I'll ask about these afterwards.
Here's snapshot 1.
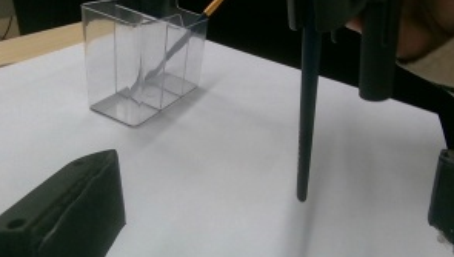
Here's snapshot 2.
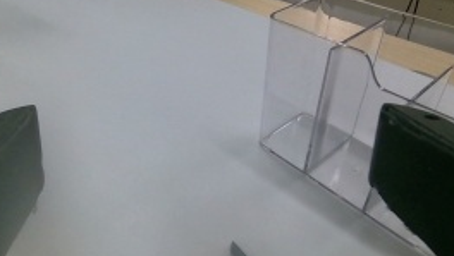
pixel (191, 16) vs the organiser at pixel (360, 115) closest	The organiser at pixel (360, 115)
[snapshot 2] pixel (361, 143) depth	21.5 cm
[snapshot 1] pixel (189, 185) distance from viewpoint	27.2 cm
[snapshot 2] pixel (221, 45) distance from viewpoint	40.1 cm
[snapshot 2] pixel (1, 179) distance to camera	6.2 cm
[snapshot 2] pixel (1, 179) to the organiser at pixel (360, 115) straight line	18.3 cm
